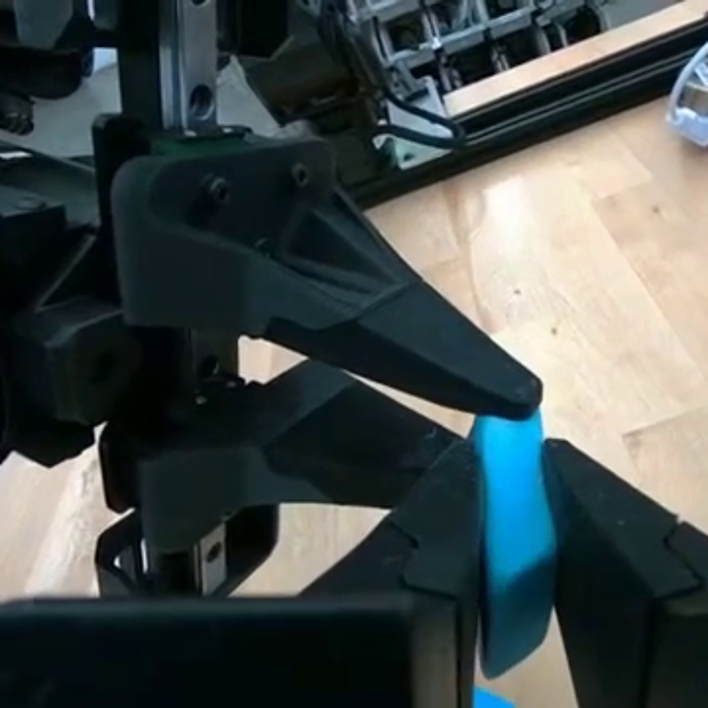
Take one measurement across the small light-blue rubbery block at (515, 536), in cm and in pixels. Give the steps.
Real span ≈ 3.8 cm
Endpoints: (511, 420), (521, 660)
Apparent span = √((521 − 511)² + (660 − 420)²) = 240 px
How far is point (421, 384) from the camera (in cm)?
11.6
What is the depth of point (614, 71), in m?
0.53
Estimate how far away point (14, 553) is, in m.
0.37
